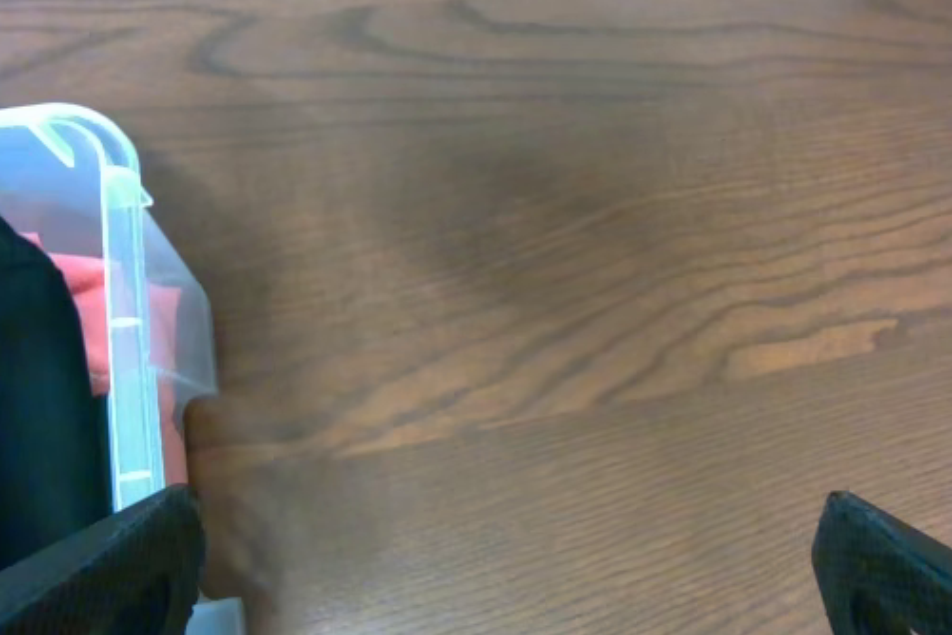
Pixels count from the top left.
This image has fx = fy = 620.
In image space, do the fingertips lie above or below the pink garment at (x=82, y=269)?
below
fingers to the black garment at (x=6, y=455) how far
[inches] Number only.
8.3
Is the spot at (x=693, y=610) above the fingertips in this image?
no
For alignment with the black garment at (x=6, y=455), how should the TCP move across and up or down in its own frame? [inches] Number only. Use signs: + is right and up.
[-6.9, -2.5]
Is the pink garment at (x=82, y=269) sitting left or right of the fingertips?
left
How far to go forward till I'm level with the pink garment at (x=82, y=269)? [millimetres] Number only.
184
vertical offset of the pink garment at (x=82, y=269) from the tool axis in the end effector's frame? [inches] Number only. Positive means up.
-1.0
